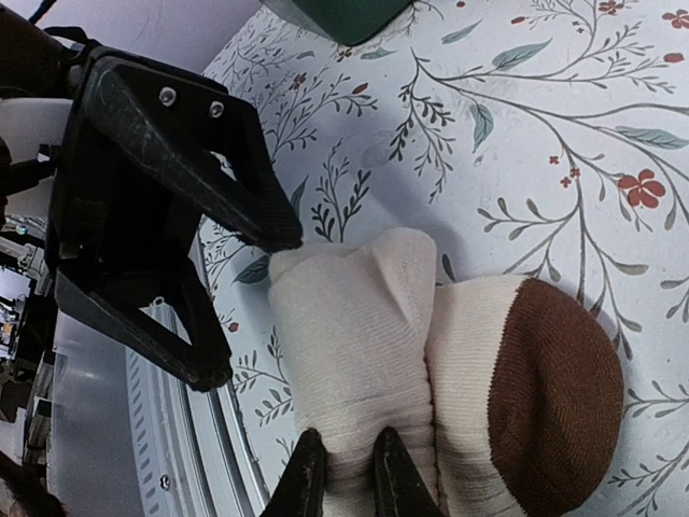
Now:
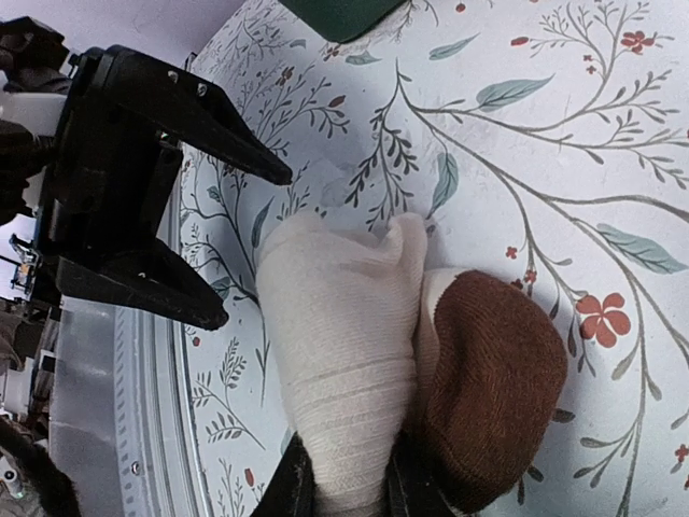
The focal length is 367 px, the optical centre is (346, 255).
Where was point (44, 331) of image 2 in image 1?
[36, 380]
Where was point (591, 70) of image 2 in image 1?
[580, 30]
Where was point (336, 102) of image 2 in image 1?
[359, 89]
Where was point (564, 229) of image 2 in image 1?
[591, 136]
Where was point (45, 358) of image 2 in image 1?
[40, 402]
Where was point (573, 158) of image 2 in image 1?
[583, 89]
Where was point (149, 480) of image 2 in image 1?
[182, 493]
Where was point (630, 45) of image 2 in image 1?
[606, 10]
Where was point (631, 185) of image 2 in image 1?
[632, 98]
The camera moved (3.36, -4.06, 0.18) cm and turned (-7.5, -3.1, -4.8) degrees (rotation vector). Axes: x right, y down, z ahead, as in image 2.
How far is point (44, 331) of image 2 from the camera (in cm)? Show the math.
Same point in image 1: (36, 380)
Lens distortion: too large to triangulate
Depth ≈ 57.5 cm
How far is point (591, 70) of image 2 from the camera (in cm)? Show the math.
Same point in image 1: (580, 30)
Lens distortion: too large to triangulate
Depth ≈ 9.9 cm
